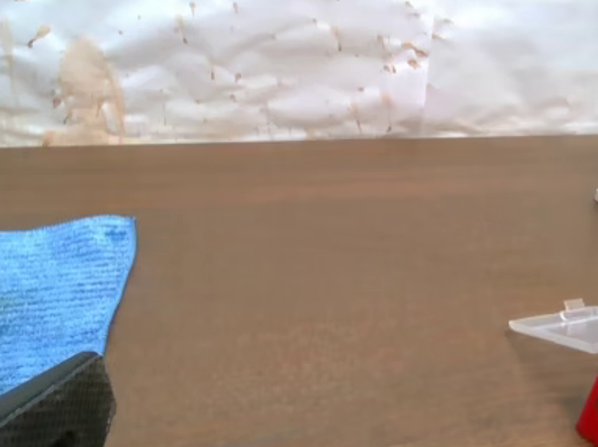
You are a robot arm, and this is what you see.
For alignment with the cloth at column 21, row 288, is a rightward move of the end effector required? Reply YES or NO. -> NO
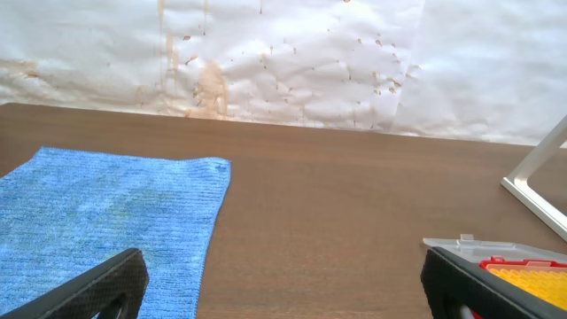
For alignment with the cloth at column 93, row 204, is a rightward move of the end effector required? Reply YES or NO. -> NO
